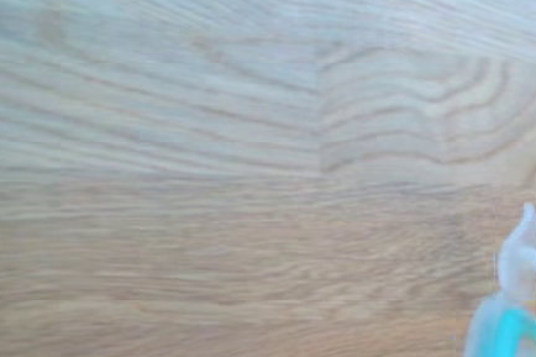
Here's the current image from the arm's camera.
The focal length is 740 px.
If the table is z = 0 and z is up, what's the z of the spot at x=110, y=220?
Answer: 0.0 cm
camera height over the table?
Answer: 23.8 cm
